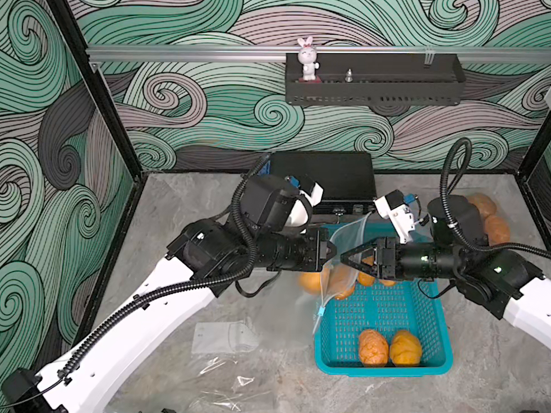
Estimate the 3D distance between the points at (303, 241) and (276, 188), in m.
0.124
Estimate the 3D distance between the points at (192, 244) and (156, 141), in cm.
82.4
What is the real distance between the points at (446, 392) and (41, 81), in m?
1.061
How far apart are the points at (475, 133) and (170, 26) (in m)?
0.852
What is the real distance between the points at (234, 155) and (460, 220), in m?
0.831
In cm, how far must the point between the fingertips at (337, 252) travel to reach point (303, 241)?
10.7
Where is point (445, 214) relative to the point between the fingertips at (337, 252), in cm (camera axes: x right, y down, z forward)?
13.7, -6.8, -13.8
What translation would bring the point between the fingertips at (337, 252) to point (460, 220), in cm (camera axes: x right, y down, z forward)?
15.7, -6.0, -13.8
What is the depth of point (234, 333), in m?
0.910
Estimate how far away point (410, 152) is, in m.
1.229
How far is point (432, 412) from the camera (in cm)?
80.9
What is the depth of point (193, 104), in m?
1.111
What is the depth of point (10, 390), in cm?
39.6
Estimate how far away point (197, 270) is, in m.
0.452
